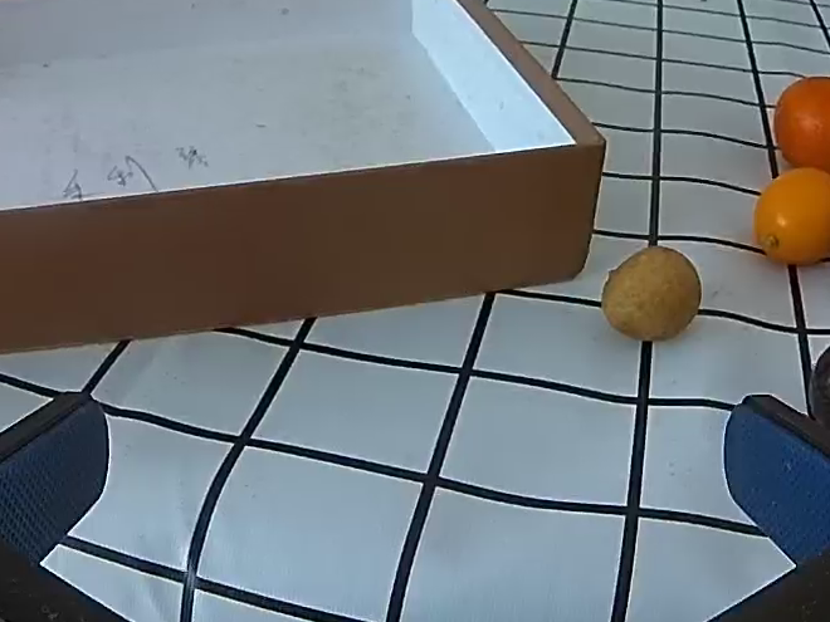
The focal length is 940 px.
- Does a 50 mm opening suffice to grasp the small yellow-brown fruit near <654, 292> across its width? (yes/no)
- Yes
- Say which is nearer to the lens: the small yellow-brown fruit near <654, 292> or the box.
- The small yellow-brown fruit
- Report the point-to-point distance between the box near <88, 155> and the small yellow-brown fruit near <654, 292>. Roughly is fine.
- Roughly 213 mm
